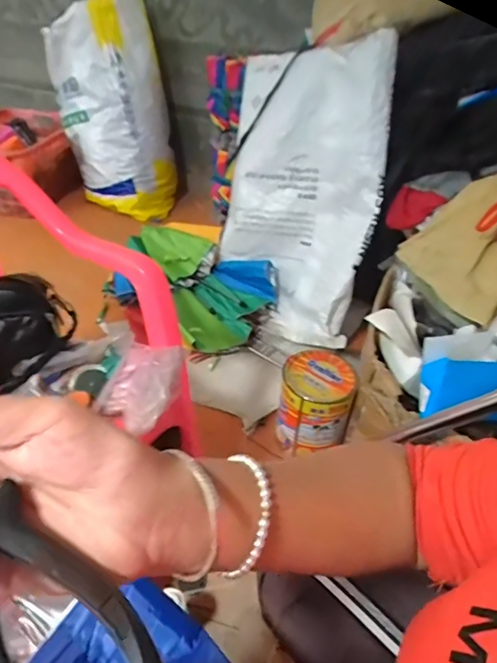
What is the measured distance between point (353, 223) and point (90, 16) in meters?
1.290

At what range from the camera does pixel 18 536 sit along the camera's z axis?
172mm

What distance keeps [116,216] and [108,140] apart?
0.290 m

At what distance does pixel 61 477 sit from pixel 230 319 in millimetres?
1087

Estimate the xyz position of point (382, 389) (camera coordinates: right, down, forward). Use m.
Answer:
(0.238, 0.102, 0.813)

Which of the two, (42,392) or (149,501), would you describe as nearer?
(149,501)

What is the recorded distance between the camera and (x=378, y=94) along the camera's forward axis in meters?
1.010

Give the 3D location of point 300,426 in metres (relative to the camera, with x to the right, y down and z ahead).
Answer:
(0.105, 0.191, 0.918)

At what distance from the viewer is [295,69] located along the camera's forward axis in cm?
113.3

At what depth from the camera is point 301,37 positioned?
5.329 feet

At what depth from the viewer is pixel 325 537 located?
24.6cm

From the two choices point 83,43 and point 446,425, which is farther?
point 83,43

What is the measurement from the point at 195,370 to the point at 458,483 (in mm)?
931

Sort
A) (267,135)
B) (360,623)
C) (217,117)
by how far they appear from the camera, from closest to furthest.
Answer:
(360,623) → (267,135) → (217,117)

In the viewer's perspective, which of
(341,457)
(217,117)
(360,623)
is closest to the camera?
(341,457)

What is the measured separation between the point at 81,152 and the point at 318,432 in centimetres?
152.3

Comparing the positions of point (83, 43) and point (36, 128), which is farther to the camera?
point (36, 128)

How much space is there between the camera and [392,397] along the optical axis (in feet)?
2.601

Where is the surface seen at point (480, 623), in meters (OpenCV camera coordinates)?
(0.100, 0.126, 0.197)

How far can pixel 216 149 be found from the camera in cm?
173.8

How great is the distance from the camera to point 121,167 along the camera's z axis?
1792 mm

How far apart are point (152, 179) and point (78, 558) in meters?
1.811

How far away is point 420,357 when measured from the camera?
0.838 metres
